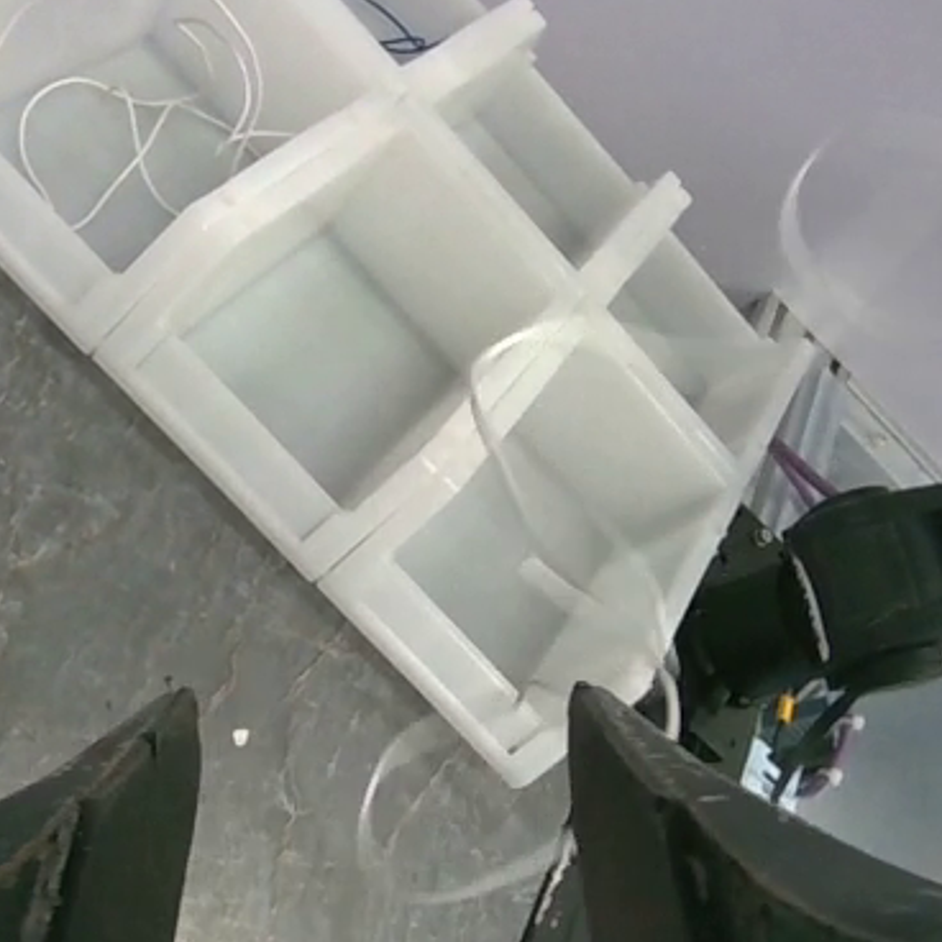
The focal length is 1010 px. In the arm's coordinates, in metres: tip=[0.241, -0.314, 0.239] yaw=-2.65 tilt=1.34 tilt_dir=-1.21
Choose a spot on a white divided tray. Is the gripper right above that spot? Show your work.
White divided tray: pixel (221, 213)
Going straight down, the gripper lands at: (40, 897)
Error right in the image ≈ 0.013 m
Error up in the image ≈ 0.230 m
Image right, in the arm's axes = (cos(yaw), sin(yaw)) = (cos(-2.65), sin(-2.65)) = (-0.882, -0.472)
Image up, in the arm's axes = (-sin(yaw), cos(yaw)) = (0.472, -0.882)
Move = error right · image right + error up · image up = 0.013 · (-0.882, -0.472) + 0.230 · (0.472, -0.882) = (0.097, -0.209) m
Target = tip + move = (0.241, -0.314) + (0.097, -0.209) = (0.338, -0.523) m
Length of the move = √(0.097² + (-0.209)²) = 0.230 m
Lined up (within 0.02 m)? 0.230 ≥ 0.02, so no
